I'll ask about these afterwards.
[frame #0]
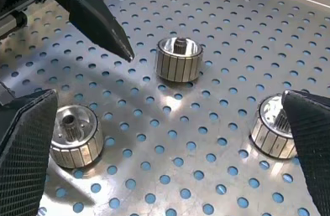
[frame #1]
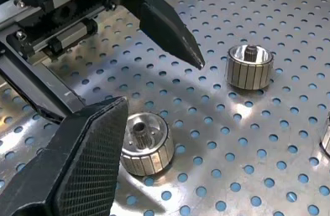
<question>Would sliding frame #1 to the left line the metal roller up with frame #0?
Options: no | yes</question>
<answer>yes</answer>
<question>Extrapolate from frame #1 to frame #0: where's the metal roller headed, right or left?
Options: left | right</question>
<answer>left</answer>
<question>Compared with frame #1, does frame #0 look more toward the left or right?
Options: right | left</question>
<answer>right</answer>
